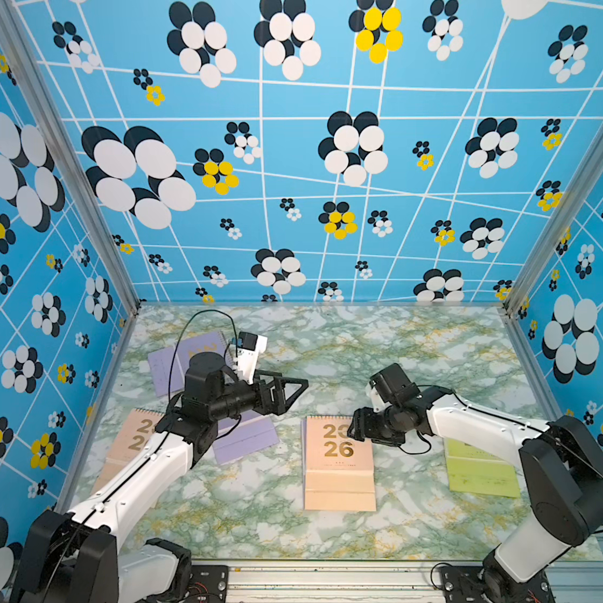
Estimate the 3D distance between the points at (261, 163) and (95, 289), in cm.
55.4
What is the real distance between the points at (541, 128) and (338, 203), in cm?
46.8
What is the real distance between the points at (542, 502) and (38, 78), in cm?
111.4
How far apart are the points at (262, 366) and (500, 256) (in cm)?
75.1
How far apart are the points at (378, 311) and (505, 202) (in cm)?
43.7
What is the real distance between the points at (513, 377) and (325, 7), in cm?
94.0
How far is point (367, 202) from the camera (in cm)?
101.3
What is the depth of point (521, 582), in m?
0.620
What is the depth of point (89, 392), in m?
1.053
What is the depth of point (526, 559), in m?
0.593
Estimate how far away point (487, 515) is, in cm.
83.9
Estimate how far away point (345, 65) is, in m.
0.786
